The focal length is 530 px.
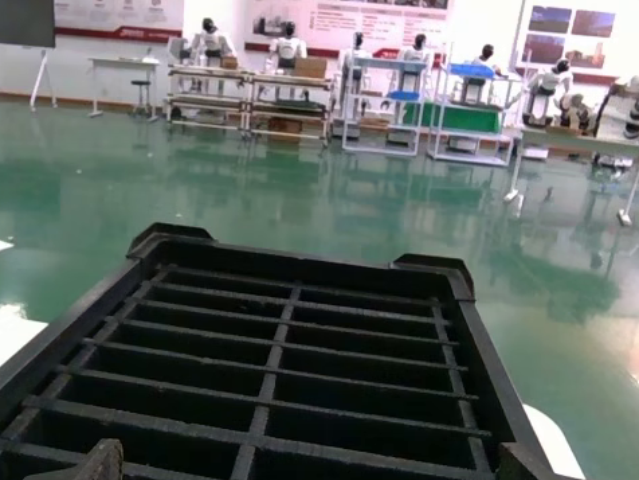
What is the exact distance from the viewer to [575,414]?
1910mm

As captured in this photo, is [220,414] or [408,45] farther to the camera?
[408,45]

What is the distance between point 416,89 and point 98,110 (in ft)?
12.528

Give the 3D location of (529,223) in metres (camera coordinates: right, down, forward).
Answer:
(1.552, -0.121, 4.023)

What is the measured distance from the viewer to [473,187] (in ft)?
15.821

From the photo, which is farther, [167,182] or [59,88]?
[59,88]

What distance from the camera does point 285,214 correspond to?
11.685 feet

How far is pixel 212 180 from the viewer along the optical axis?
13.590ft

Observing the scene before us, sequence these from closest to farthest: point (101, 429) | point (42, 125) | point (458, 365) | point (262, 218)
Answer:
1. point (101, 429)
2. point (458, 365)
3. point (262, 218)
4. point (42, 125)

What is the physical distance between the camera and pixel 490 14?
571.2 centimetres

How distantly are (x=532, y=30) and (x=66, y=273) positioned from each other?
533.4 centimetres

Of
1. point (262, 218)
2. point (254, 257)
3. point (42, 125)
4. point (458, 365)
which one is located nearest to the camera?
point (458, 365)

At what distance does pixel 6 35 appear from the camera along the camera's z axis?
573.3cm

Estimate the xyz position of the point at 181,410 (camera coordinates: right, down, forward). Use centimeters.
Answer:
(-9.5, 11.8, 35.9)

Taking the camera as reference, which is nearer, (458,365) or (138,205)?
(458,365)

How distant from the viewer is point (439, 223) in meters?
3.776

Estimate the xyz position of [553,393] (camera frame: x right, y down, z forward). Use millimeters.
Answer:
(863, 566, 2018)

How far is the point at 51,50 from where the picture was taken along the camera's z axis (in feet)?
19.699

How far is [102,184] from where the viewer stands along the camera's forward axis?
3.762 meters

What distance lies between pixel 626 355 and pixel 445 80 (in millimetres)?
3706

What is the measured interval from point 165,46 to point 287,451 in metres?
6.415

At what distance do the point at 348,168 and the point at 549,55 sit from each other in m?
2.648

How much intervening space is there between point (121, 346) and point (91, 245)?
257.1 centimetres
